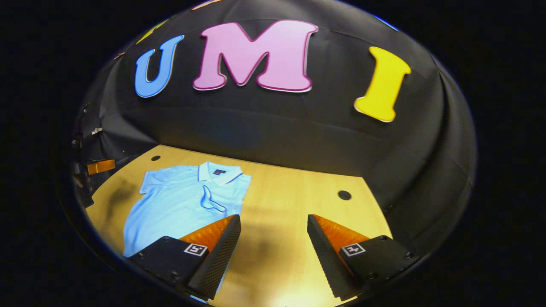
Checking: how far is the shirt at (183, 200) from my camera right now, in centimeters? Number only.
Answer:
32.5
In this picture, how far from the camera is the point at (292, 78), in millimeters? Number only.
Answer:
315
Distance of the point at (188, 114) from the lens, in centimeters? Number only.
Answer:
43.0
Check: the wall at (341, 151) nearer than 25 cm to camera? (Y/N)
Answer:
N
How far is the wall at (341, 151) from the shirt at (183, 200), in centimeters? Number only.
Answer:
55.0
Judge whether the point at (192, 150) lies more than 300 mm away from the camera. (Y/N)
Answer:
Y
